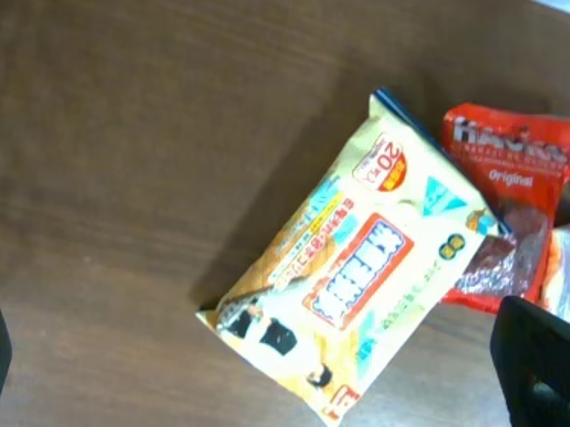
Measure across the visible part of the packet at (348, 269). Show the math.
Physical size ≈ 19.8 cm
Endpoints: (265, 372), (443, 154)
Size in the image = sqrt((443 - 265)^2 + (372 - 154)^2) = 281 px
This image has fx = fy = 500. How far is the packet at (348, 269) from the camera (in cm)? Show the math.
Distance from the camera = focal length * physical size / size in the image = 500 * 19.8 / 281 = 35.2 cm
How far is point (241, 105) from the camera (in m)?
0.374
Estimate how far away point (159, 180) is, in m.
0.370
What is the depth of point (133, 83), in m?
0.367
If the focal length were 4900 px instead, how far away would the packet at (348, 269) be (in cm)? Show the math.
Distance from the camera = focal length * physical size / size in the image = 4900 * 19.8 / 281 = 345.3 cm
